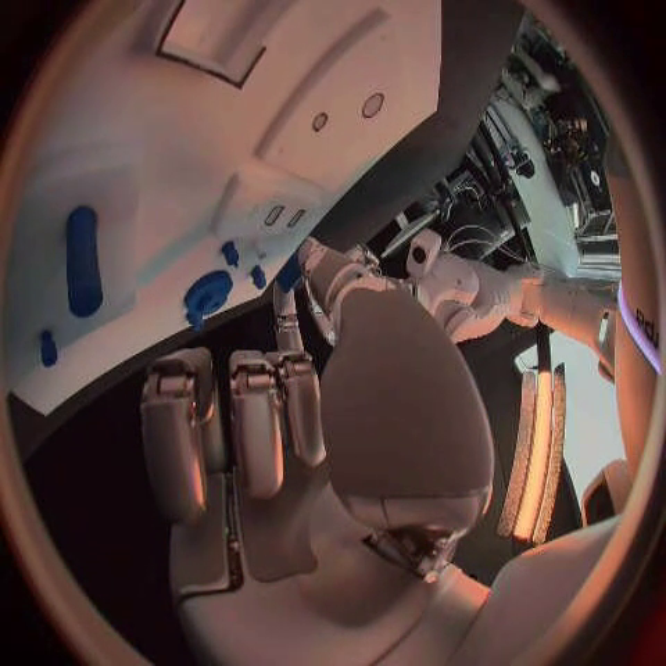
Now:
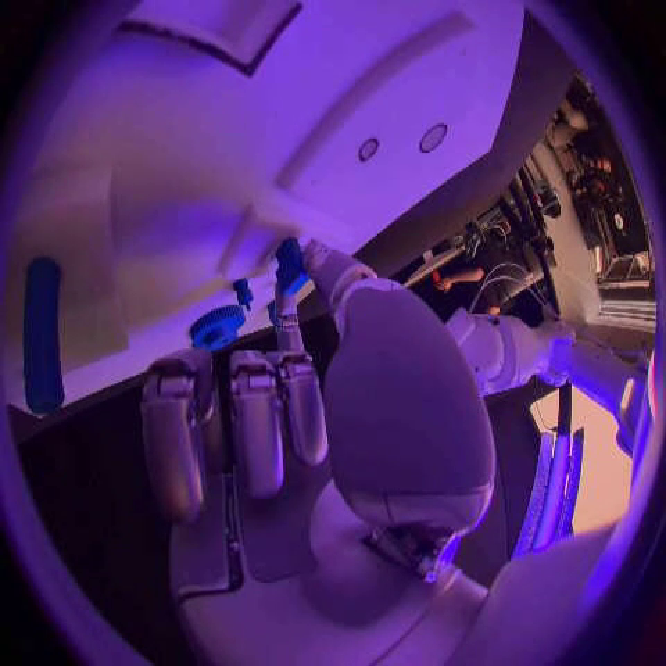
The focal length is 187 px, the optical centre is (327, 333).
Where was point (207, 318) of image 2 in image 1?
[199, 283]
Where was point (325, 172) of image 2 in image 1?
[289, 143]
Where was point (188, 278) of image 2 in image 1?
[185, 241]
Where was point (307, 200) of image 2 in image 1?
[277, 166]
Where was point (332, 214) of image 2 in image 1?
[299, 176]
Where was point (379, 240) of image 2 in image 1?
[346, 202]
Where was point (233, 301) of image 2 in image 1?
[222, 265]
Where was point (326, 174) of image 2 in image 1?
[290, 144]
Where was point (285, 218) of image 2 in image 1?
[261, 182]
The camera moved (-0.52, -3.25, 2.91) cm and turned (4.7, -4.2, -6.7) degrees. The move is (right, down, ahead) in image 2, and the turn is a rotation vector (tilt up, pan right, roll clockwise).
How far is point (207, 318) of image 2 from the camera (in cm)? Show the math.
In image 1: (199, 283)
Lens distortion: too large to triangulate
Estimated depth ≈ 15.7 cm
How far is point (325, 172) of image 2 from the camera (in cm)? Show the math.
In image 1: (289, 143)
Lens distortion: too large to triangulate
Estimated depth ≈ 8.2 cm
